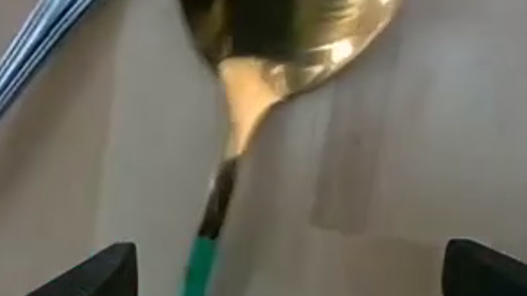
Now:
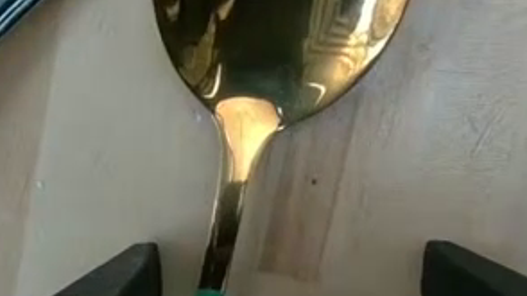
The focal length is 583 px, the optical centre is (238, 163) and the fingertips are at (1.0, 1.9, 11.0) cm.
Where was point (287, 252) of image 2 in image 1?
[335, 203]
